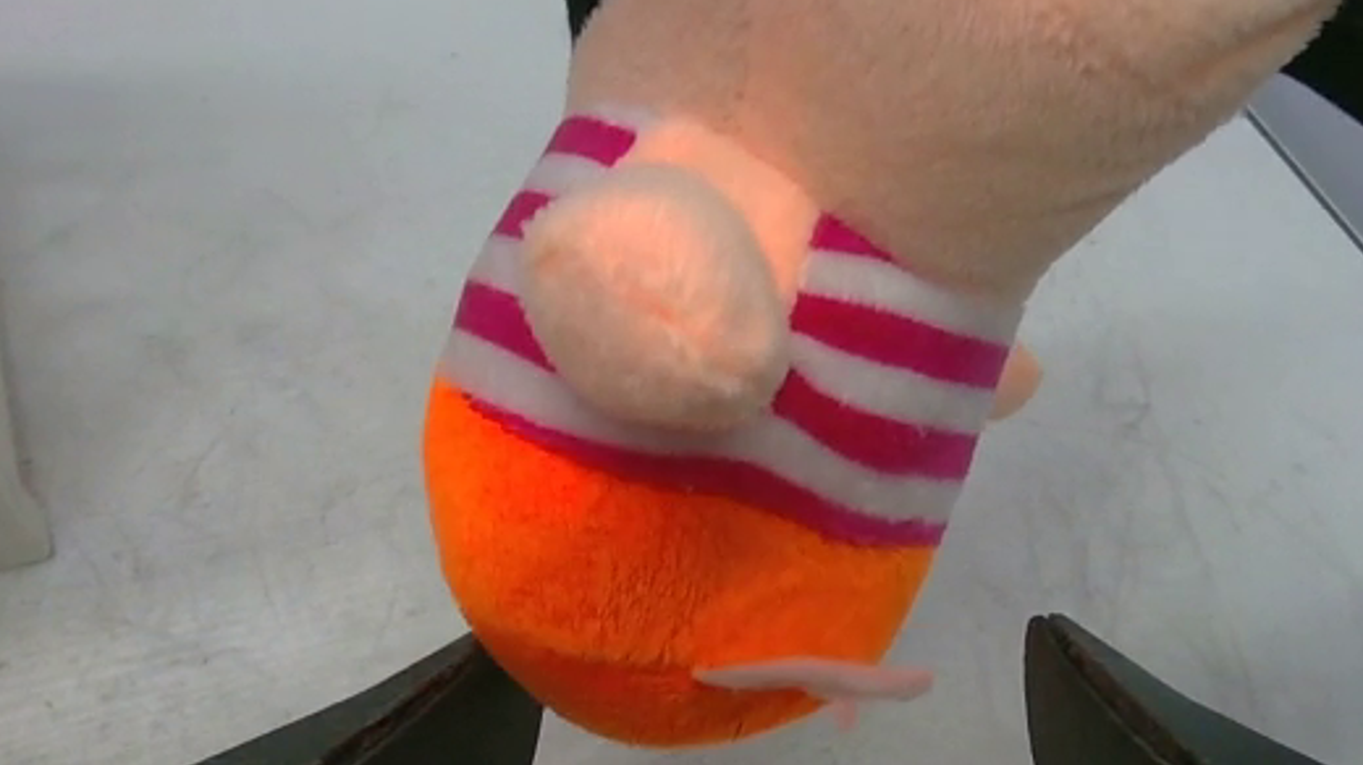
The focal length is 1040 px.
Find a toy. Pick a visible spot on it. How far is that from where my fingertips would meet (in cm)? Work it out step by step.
Where the fingertips would meet: at (788, 633), depth ≈ 14.9 cm
Toy: at (861, 95), depth ≈ 10.1 cm
Ahead = object depth − fingertip depth = 10.1 − 14.9 = -4.8 cm
Right of the fingertips ≈ 0.9 cm
Down from the fingertips ≈ -5.8 cm
Distance = √(ahead² + right² + down²) = √((-4.8)² + 0.9² + (-5.8)²) = 7.6 cm
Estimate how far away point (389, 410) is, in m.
0.334
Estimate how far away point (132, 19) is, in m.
0.390
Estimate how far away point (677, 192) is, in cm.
9.2
